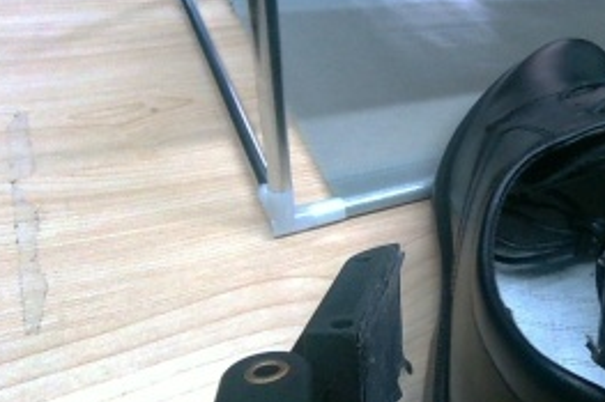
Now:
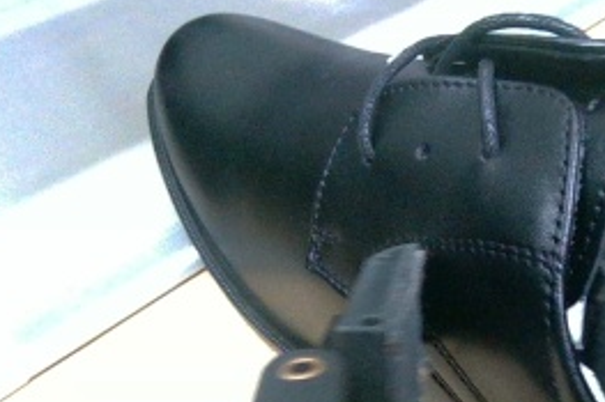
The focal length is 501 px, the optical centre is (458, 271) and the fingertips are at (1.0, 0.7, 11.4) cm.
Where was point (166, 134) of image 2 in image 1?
[498, 85]
